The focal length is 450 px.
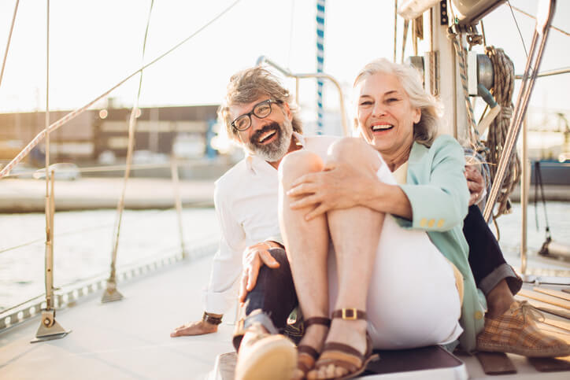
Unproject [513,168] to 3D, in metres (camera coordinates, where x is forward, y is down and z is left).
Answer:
(1.72, -0.08, -0.88)

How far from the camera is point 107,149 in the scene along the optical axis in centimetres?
2931

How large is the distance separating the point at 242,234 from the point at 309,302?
0.61m

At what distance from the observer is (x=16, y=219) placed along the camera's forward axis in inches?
449

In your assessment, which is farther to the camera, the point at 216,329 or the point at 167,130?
the point at 167,130

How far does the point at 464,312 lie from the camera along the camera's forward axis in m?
1.04

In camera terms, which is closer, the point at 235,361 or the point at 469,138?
the point at 235,361

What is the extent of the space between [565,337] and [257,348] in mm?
989

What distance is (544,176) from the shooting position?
9664 millimetres

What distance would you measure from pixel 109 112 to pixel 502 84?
97.3ft

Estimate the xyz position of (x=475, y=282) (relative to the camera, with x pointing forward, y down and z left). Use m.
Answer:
(1.14, 0.24, -0.49)

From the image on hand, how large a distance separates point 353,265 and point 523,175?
1921mm

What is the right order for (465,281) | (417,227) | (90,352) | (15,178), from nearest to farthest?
(417,227)
(465,281)
(90,352)
(15,178)

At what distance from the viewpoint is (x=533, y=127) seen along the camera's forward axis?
7508 mm

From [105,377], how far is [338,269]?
823mm

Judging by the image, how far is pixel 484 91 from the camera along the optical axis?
5.55 ft

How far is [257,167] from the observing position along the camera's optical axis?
4.60ft

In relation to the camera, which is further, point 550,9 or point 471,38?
point 471,38

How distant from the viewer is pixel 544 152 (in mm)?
11430

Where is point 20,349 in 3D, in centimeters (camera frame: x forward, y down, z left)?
(147, 53, 87)

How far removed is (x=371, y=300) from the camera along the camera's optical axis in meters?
0.88

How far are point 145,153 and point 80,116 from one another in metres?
4.39

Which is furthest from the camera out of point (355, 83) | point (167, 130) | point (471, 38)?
point (167, 130)
